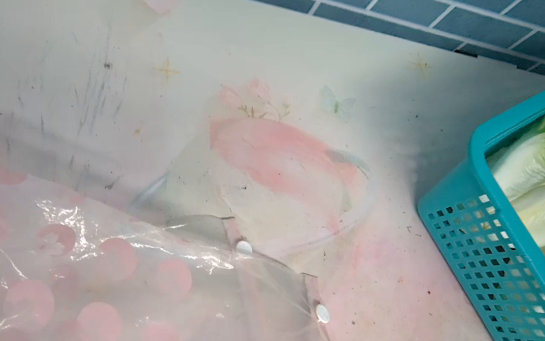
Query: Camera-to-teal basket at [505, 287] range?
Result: 14.9 in
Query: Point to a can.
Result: no can in this image
